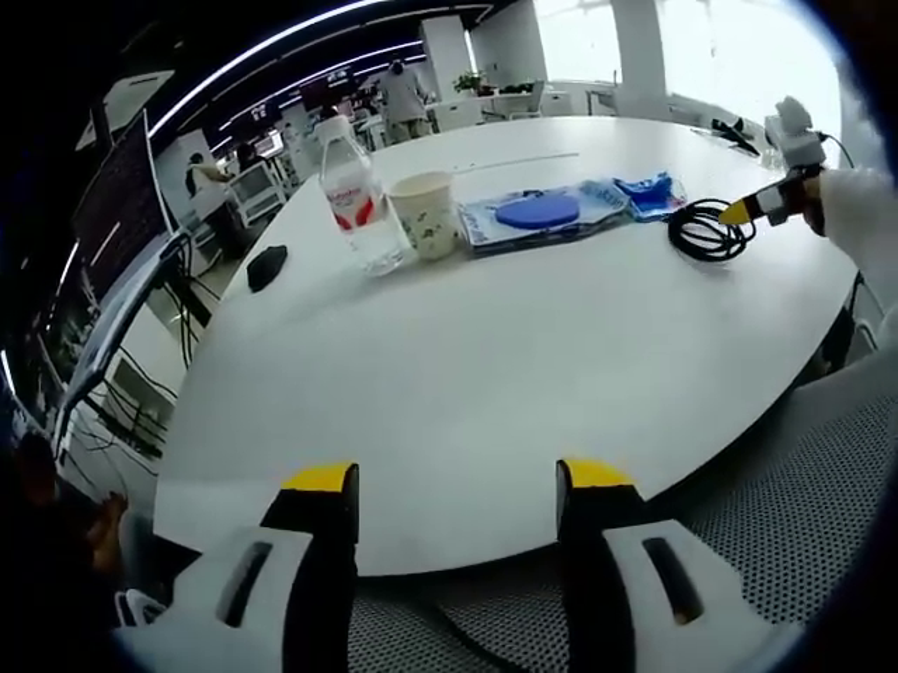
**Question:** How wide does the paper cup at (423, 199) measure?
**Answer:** That'd be about 57 mm.

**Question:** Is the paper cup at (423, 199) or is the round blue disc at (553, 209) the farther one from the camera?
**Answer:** The round blue disc is deeper.

